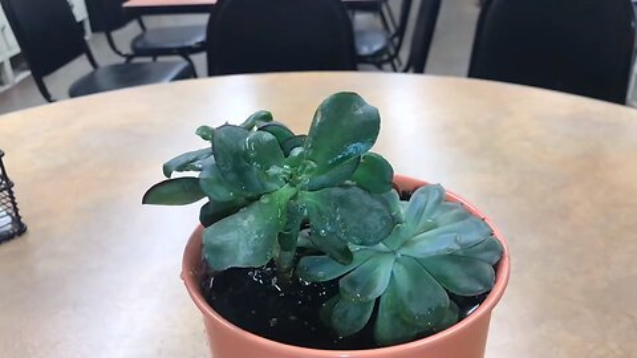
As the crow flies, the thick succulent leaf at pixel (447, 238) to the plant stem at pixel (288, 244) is 0.065 m.
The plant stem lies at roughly 0.418 m from the camera.
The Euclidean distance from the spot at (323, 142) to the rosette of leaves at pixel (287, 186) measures 0.023 m.
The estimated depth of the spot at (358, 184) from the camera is 0.426 m.
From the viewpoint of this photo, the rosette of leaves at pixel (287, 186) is 0.424 m away.
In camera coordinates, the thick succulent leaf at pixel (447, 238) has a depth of 0.429 m.
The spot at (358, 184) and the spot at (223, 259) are 0.063 m apart.
